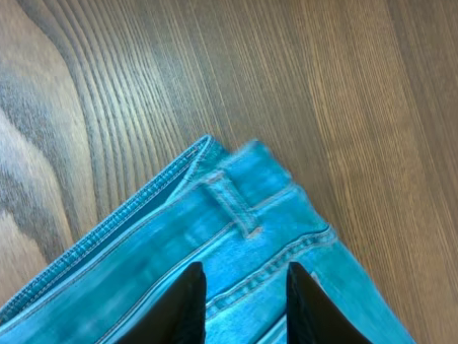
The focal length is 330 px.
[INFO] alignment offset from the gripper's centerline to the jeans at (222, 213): left by 2 cm, down by 7 cm
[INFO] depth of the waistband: 25 cm
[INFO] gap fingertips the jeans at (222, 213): 14 cm
